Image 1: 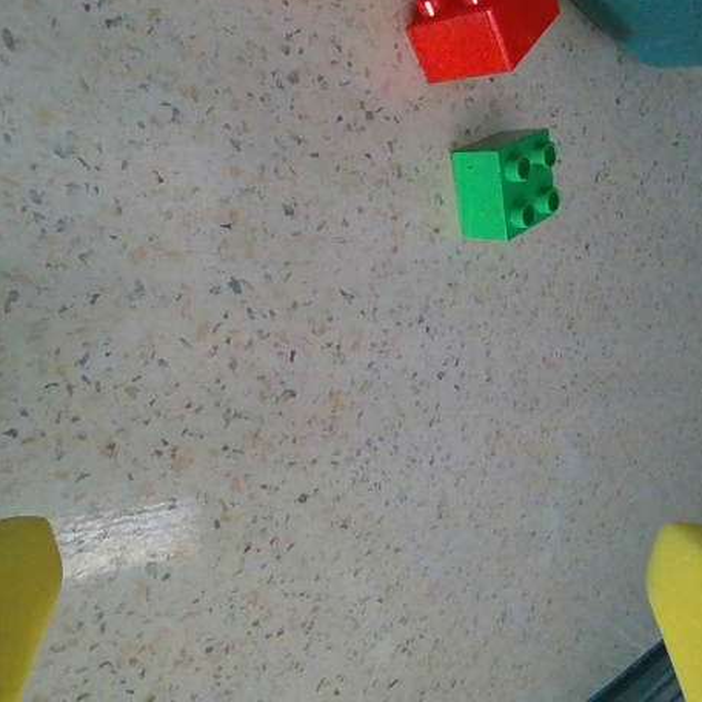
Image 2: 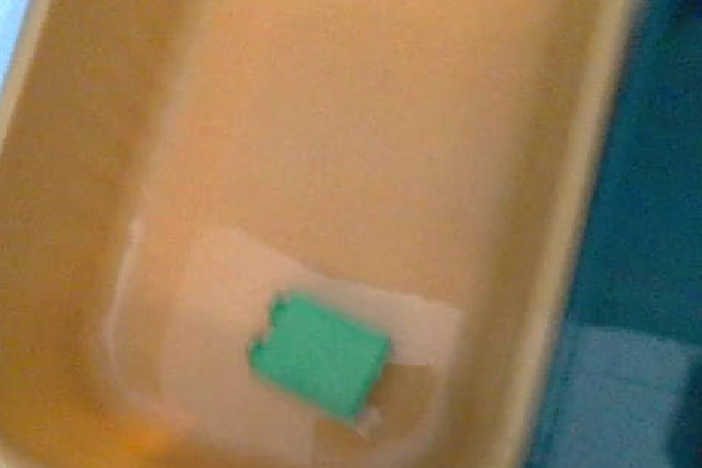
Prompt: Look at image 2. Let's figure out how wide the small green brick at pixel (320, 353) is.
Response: Approximately 40 millimetres

